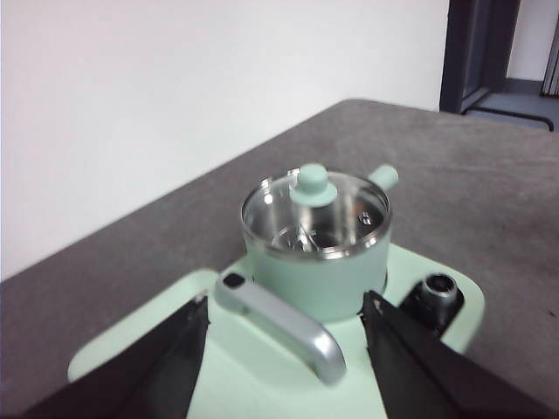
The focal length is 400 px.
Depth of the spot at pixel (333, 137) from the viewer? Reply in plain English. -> Relative to the camera, the spot at pixel (333, 137) sits at a depth of 89.8 centimeters.
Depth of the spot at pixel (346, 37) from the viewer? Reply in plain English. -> Relative to the camera, the spot at pixel (346, 37) sits at a depth of 102.1 centimeters.
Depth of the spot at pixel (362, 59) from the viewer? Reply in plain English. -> Relative to the camera, the spot at pixel (362, 59) sits at a depth of 110.7 centimeters.
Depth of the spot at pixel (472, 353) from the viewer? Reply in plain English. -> Relative to the camera, the spot at pixel (472, 353) sits at a depth of 41.9 centimeters.
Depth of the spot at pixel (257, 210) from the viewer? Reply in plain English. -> Relative to the camera, the spot at pixel (257, 210) sits at a depth of 44.2 centimeters.
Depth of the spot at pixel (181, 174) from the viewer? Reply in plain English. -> Relative to the camera, the spot at pixel (181, 174) sits at a depth of 77.5 centimeters.
